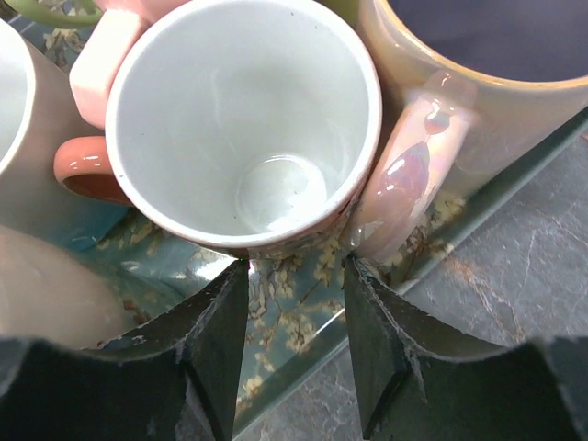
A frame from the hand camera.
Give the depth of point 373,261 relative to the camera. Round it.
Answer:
0.14 m
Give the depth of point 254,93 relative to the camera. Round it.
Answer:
0.15 m
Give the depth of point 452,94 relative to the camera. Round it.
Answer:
0.11 m
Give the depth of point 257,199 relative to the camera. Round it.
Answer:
0.18 m
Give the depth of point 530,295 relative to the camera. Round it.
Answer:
0.20 m
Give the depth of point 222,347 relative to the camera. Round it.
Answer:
0.09 m
